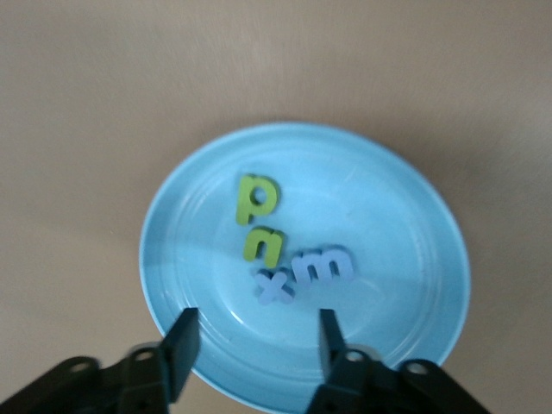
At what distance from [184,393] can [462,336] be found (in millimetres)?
223

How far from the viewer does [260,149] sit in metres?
0.20

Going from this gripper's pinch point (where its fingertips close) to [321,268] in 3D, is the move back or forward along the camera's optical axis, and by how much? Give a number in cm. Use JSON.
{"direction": "forward", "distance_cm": 4.9}

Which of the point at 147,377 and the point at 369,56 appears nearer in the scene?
the point at 147,377

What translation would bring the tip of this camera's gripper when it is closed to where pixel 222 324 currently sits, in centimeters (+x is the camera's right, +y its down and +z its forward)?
(-3.1, 2.1, 7.9)

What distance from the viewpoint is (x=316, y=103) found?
19.3 centimetres

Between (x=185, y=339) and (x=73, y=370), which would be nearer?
(x=73, y=370)

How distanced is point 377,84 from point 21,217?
0.27 m

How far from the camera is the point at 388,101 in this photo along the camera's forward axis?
7.33 inches

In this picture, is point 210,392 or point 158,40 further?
point 210,392

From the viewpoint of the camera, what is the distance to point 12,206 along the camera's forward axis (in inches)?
9.99

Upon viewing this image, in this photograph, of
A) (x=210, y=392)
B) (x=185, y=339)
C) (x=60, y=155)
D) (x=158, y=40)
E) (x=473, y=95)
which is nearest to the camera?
(x=185, y=339)

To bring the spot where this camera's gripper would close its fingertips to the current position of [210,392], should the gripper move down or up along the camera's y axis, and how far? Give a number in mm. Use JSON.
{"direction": "down", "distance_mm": 88}

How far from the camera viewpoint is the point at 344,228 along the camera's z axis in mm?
209

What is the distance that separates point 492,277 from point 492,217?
39mm

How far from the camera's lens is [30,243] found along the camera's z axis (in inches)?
10.30

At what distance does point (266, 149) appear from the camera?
0.640ft

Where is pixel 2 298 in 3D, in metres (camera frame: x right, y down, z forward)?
(-0.238, 0.076, 0.285)

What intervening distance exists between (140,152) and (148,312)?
0.13 m

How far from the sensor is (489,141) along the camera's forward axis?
18.3 centimetres

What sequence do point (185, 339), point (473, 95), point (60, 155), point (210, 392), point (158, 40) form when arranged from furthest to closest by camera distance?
point (210, 392) > point (60, 155) > point (158, 40) > point (473, 95) > point (185, 339)

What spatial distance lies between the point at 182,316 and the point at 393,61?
168 millimetres

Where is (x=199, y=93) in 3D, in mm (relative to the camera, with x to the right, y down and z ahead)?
(-48, -71, 203)

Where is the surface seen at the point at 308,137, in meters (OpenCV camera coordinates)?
(0.016, -0.040, 0.182)

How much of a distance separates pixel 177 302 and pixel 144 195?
7.8 cm

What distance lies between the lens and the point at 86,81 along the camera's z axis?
21.3 centimetres

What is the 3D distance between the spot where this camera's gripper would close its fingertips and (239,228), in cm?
7.8
